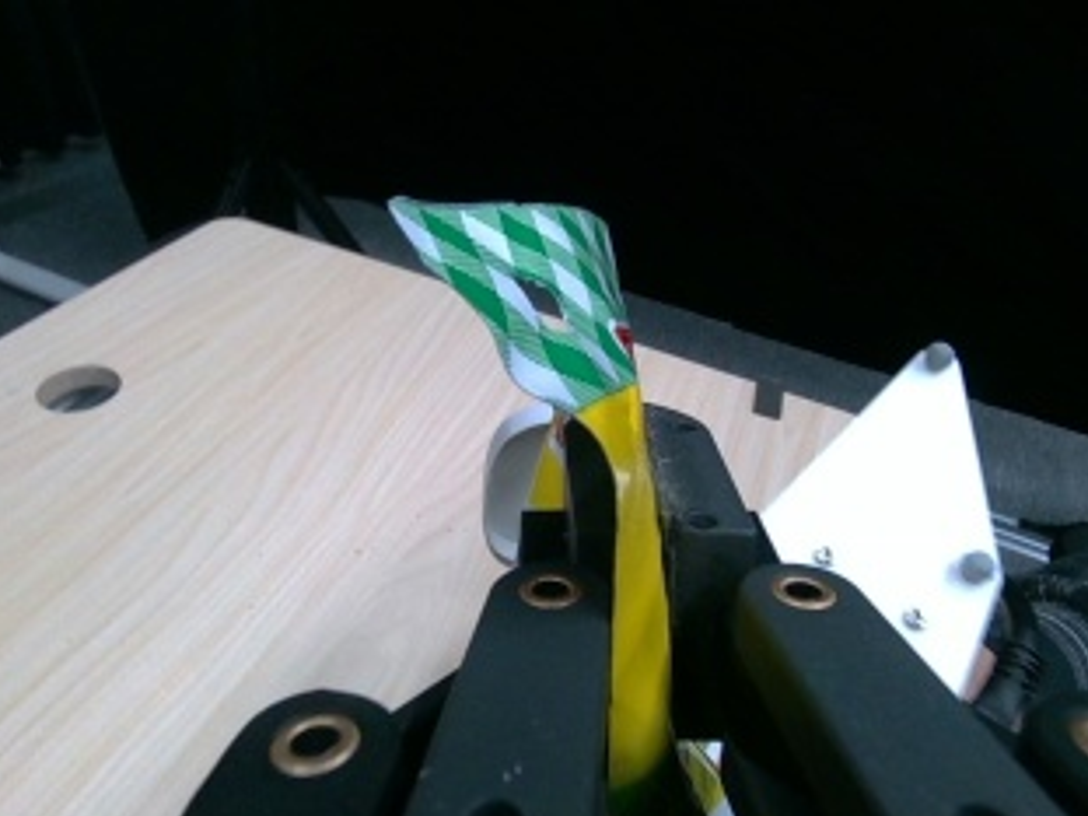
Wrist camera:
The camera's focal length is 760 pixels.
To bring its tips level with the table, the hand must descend 27.1 cm.
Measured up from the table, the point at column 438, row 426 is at 0.0 cm.
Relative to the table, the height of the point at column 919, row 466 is 24.0 cm.
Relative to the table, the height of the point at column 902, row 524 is 23.4 cm.
